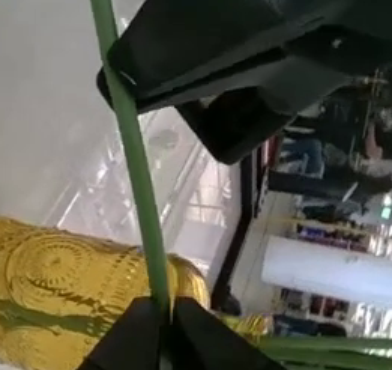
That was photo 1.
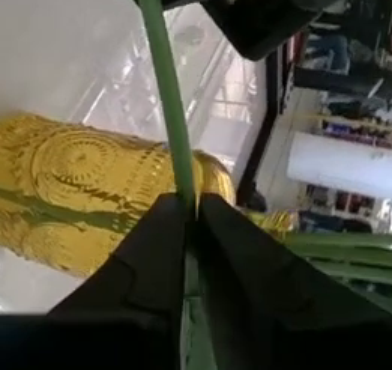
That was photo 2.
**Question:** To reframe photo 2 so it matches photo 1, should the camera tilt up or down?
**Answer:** Up.

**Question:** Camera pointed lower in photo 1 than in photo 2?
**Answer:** No.

